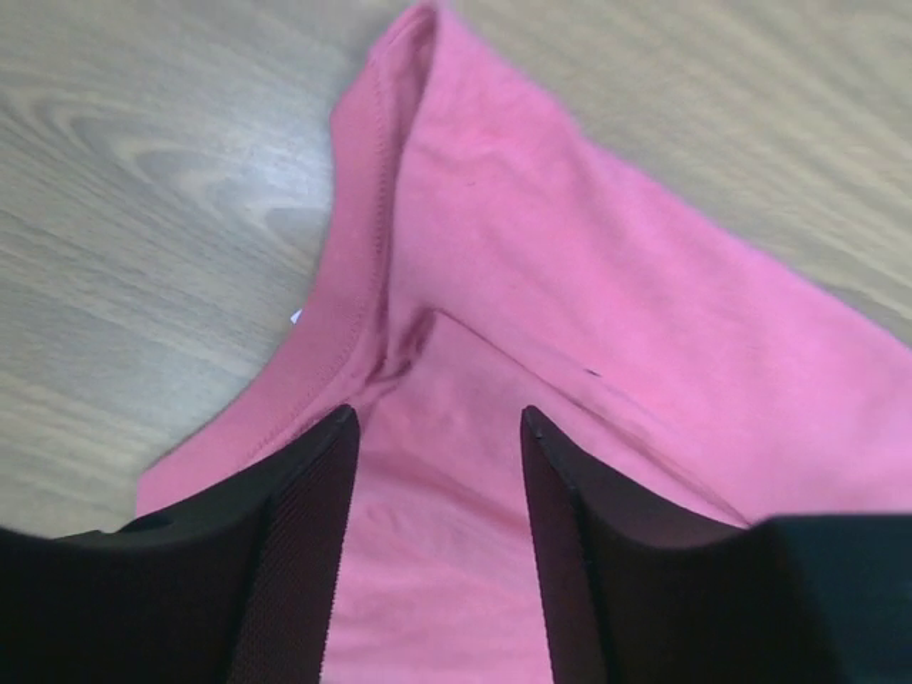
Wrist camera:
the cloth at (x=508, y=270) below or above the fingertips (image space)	above
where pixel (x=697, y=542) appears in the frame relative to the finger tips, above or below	below
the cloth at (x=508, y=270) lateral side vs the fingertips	right
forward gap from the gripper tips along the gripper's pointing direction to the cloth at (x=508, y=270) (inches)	3
